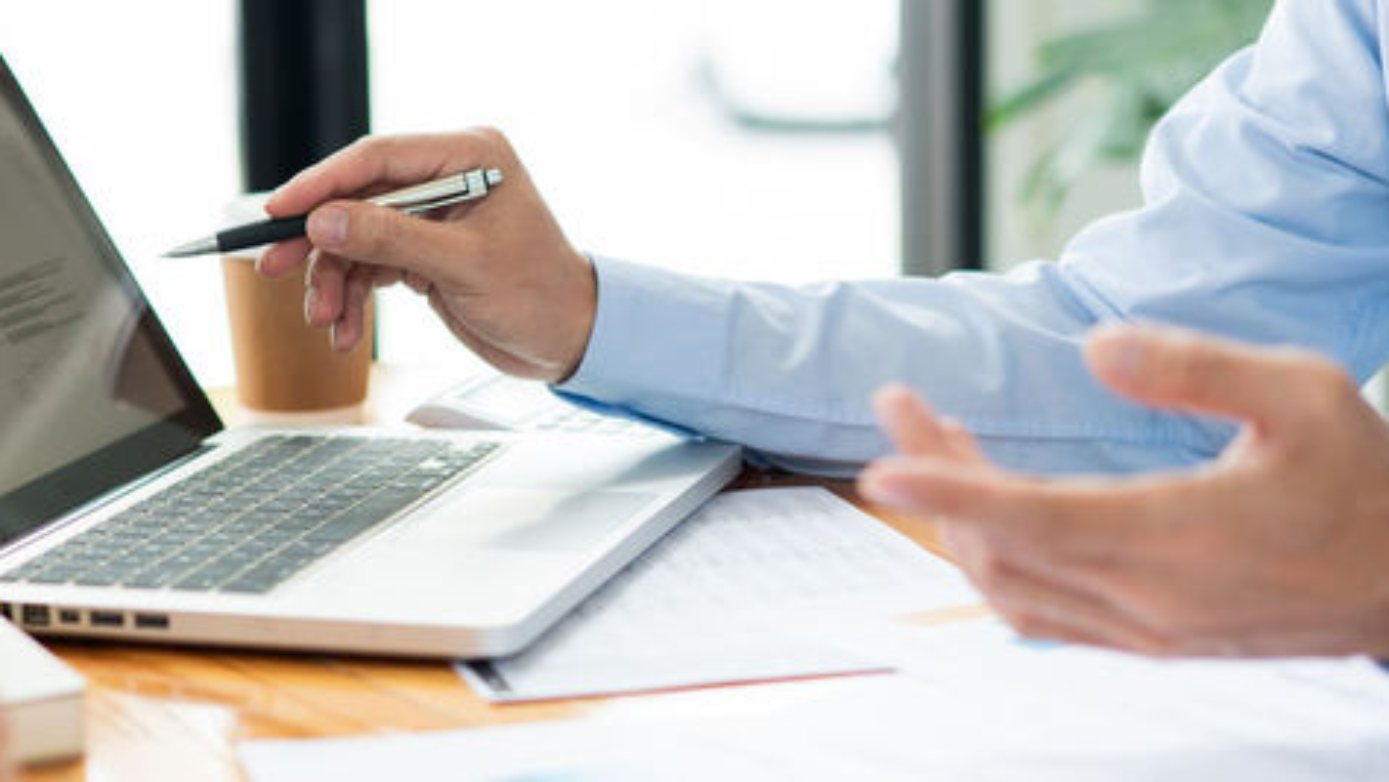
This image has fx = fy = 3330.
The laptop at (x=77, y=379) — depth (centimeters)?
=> 133
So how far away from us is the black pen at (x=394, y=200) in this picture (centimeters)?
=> 134
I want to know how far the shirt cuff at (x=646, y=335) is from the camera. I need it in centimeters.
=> 135
